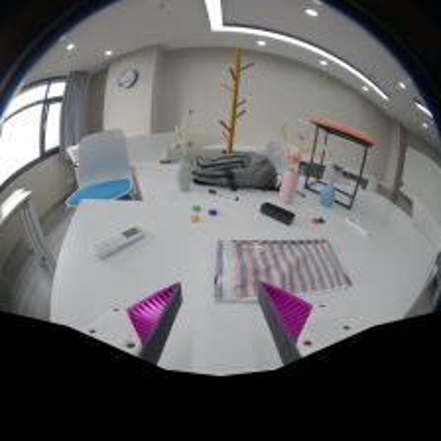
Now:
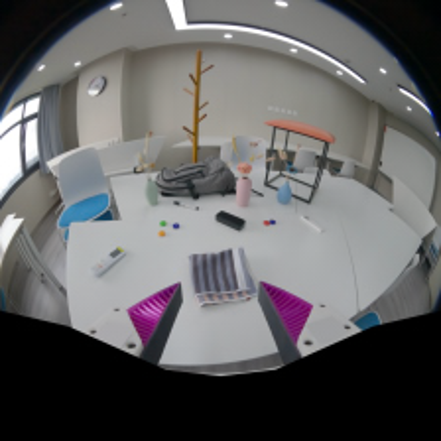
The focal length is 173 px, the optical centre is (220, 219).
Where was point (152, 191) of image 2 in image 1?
[185, 175]
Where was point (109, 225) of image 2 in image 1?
[128, 204]
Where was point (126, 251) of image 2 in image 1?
[146, 232]
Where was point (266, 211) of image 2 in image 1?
[311, 211]
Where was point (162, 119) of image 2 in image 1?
[192, 120]
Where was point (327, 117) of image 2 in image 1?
hidden
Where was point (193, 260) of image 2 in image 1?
[240, 249]
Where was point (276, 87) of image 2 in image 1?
[307, 99]
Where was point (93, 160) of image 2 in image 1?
[119, 142]
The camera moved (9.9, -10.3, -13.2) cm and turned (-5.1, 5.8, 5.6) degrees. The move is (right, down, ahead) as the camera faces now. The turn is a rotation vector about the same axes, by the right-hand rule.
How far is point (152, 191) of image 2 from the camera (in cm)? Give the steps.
In image 1: (185, 175)
Lens distortion: too large to triangulate
Estimated depth ≈ 82.4 cm
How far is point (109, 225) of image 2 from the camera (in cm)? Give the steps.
In image 1: (128, 204)
Lens distortion: too large to triangulate
Estimated depth ≈ 71.3 cm
